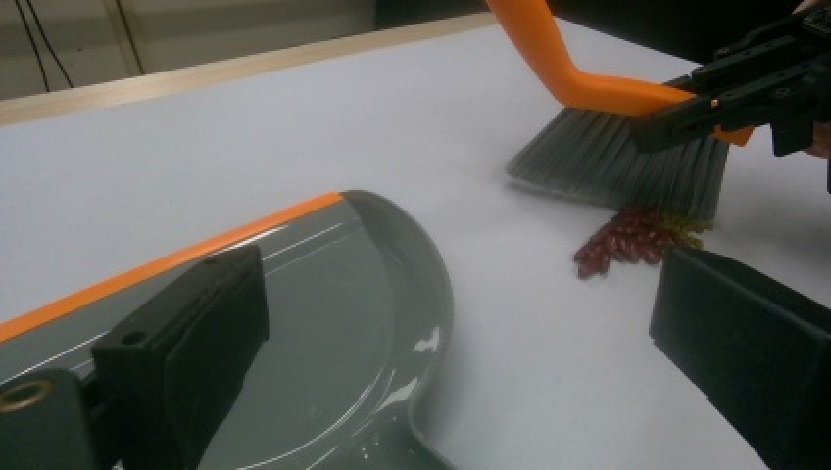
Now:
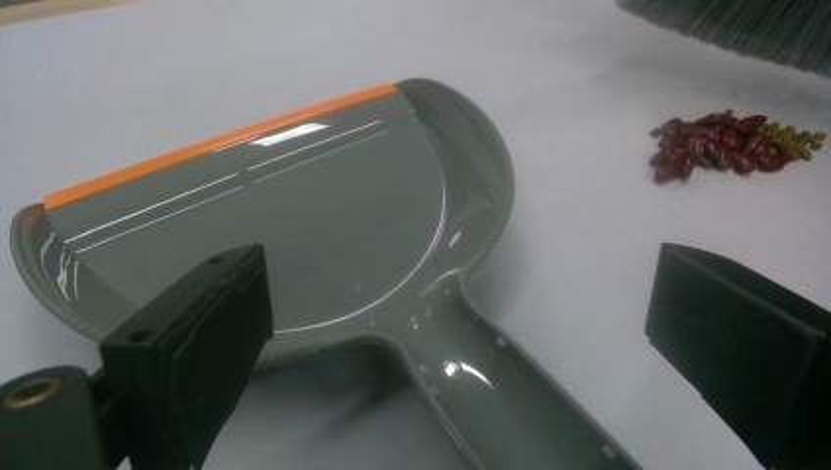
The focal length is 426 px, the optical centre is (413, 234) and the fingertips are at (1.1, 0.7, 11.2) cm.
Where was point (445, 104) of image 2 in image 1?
[385, 213]
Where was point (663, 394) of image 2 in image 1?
out of view
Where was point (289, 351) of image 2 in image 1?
out of view
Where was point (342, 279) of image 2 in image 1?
[297, 403]
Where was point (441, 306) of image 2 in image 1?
[389, 434]
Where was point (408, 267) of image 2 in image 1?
[358, 391]
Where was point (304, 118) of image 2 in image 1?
[267, 227]
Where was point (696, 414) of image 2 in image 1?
out of view
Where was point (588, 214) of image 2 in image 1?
[524, 314]
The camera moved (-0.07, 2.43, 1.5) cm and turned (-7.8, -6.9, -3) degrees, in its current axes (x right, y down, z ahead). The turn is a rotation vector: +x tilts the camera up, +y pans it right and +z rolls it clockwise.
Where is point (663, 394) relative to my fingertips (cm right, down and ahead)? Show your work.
Same point in image 1: out of view, so can't triangulate
Estimated depth ≈ 14.0 cm
Right of the camera = (x - centre x) · depth / focal length = (663 - 413) · 14.0 / 426 = 8.2 cm
Down from the camera = (y - centre y) · depth / focal length = (394 - 234) · 14.0 / 426 = 5.3 cm
Offset = (right, down, depth) - fingertips = (8.2, 5.3, 14.0) - (1.1, 0.7, 11.2) = (7.1, 4.6, 2.8) cm
Is that point where the fingertips would close? no
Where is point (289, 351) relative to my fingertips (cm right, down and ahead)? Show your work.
Same point in image 1: out of view, so can't triangulate
Estimated depth ≈ 14.2 cm
Right of the camera = (x - centre x) · depth / focal length = (289 - 413) · 14.2 / 426 = -4.1 cm
Down from the camera = (y - centre y) · depth / focal length = (351 - 234) · 14.2 / 426 = 3.9 cm
Offset = (right, down, depth) - fingertips = (-4.1, 3.9, 14.2) - (1.1, 0.7, 11.2) = (-5.2, 3.2, 3.0) cm
Is that point where the fingertips would close? no
